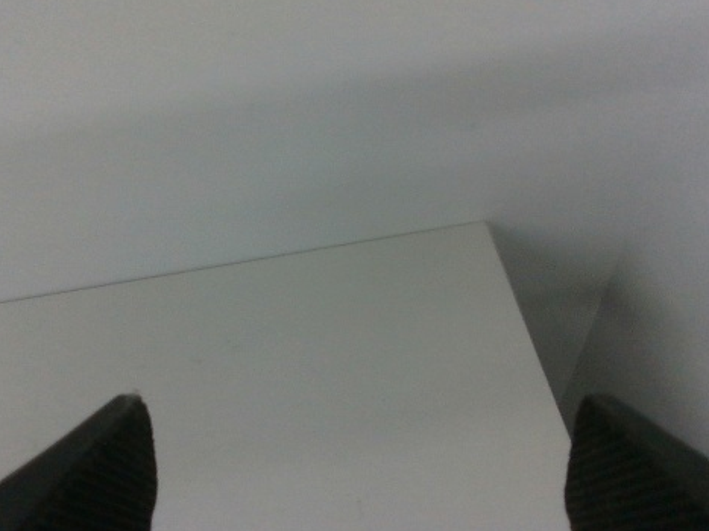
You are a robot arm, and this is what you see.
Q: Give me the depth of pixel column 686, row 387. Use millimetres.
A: Around 633 millimetres
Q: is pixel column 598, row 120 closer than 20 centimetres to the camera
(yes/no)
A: No
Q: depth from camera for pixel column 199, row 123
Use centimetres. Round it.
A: Around 47 centimetres
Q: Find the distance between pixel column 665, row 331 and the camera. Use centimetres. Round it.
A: Around 65 centimetres
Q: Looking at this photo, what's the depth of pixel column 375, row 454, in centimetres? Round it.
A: Around 49 centimetres
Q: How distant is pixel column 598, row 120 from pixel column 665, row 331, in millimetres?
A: Around 224 millimetres
